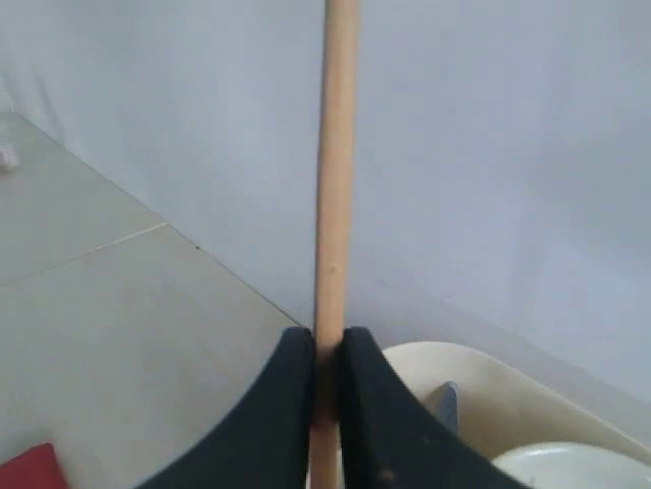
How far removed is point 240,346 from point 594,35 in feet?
1.454

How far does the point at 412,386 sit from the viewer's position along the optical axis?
0.317 metres

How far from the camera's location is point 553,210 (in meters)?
0.262

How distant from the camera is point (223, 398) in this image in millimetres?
482

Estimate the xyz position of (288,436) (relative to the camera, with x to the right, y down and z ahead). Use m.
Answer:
(-0.005, 0.030, 0.071)

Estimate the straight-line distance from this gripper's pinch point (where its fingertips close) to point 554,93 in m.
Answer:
0.187

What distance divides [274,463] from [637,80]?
0.218 m

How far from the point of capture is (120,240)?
78.3cm

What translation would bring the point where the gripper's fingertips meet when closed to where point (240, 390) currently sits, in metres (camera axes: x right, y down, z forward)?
(-0.082, 0.127, 0.370)

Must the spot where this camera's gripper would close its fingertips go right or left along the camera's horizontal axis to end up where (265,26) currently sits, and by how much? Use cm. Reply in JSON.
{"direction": "left", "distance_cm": 4.7}

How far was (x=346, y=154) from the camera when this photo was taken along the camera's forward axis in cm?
9.4

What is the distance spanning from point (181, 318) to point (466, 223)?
15.86 inches

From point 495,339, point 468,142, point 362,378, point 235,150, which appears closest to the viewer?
point 362,378

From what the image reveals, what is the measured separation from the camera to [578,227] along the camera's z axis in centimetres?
25.5

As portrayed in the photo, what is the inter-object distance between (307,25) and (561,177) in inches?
8.29

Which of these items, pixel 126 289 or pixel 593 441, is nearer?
pixel 593 441

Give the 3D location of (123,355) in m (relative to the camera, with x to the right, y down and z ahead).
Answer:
(-0.218, 0.142, 0.552)

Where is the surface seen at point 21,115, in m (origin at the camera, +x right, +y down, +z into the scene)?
(-0.792, -0.288, 1.331)

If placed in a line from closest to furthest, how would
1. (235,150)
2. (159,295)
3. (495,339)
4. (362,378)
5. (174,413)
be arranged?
(362,378)
(495,339)
(174,413)
(235,150)
(159,295)

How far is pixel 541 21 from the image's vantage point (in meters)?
0.231

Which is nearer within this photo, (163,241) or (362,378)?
(362,378)

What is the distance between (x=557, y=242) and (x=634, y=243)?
3.8 cm

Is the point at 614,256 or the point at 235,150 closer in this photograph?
the point at 614,256

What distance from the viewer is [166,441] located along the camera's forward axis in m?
0.444

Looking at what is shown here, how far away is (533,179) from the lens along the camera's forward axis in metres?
0.264

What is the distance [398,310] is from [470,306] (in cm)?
8.2

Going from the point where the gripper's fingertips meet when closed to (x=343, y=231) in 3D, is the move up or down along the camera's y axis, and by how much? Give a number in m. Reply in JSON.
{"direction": "up", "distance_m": 0.032}
